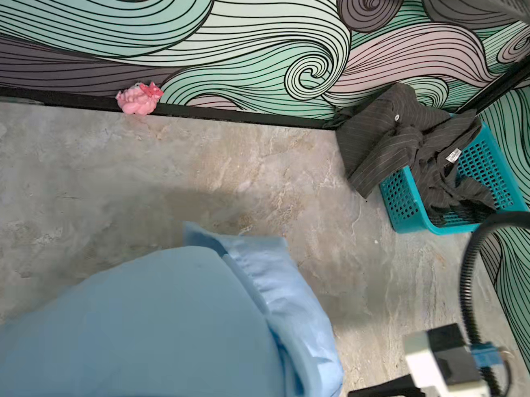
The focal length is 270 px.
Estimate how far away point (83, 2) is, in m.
0.338
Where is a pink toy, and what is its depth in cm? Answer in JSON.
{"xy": [137, 98], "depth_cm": 41.5}
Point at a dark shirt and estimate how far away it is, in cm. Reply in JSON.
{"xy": [407, 142], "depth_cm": 50.3}
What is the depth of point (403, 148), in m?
0.508
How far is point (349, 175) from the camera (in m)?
0.562
